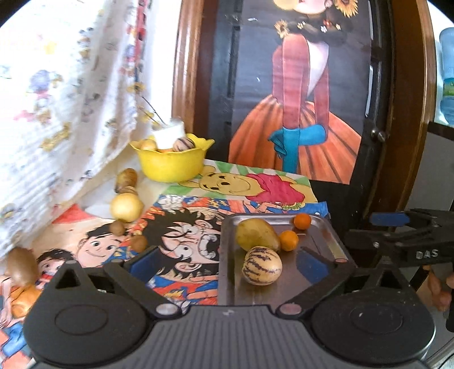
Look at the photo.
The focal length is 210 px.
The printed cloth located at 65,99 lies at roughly 0.230 metres from the camera.
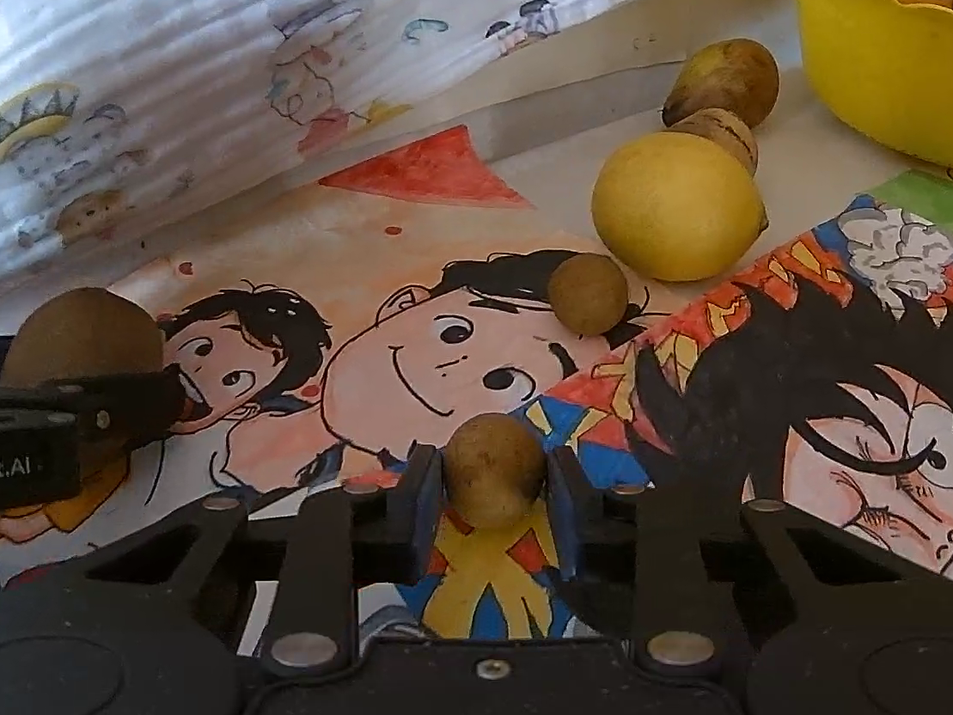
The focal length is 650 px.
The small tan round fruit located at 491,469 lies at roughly 0.130 metres from the camera.
